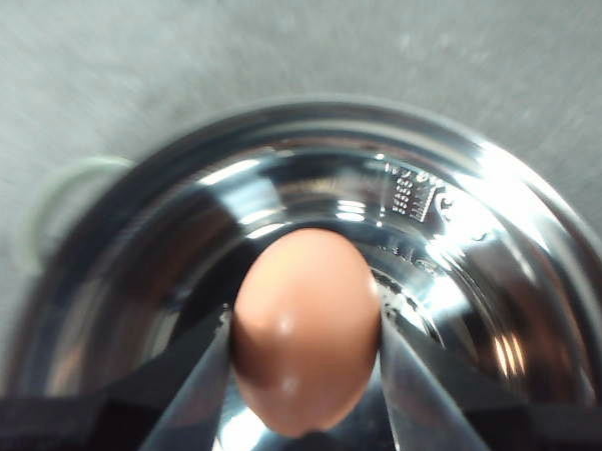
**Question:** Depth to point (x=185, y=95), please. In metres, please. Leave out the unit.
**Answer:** 0.377

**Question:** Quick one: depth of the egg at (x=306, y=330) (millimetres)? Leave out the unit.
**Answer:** 110

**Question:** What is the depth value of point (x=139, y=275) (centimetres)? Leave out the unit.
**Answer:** 20.7

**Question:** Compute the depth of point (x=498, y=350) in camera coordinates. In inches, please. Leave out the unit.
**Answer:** 7.8

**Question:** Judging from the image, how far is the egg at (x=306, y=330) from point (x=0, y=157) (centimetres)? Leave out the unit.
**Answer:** 37.3

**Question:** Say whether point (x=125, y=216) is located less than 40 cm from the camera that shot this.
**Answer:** yes

